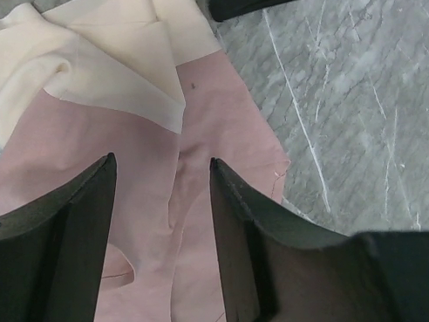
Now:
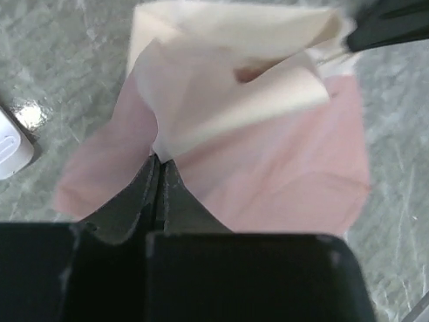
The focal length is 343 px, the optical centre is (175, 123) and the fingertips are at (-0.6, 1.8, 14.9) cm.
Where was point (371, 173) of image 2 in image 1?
[348, 124]
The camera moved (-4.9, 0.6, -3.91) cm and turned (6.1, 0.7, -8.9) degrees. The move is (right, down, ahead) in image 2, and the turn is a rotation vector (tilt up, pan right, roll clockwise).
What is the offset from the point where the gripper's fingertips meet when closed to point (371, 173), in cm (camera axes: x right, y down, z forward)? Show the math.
Same point in image 1: (348, 124)
Lens distortion: small
Without the rotation = (348, 124) rotated by (-6.1, -0.7, 8.9) degrees = (339, 187)
Disparity in x = 339 - 371 = -32 px
Pixels from centre = 339 - 175 = 164 px
Depth = (focal length * move right - pixels from centre * move ahead) / disparity = (343 * (-4.9) - 164 * (-3.91)) / (-32) = (-1680.7 - (-641.24)) / (-32) = -1039.46 / (-32) = 32.5 cm
Right of the camera ~ 18.8 cm
Down from the camera ~ 4.8 cm
Offset = (right, down, depth) - fingertips = (18.8, 4.8, 32.5) - (-0.6, 1.8, 14.9) = (19.4, 3.0, 17.6) cm
Would closing now pinch that exact spot? no
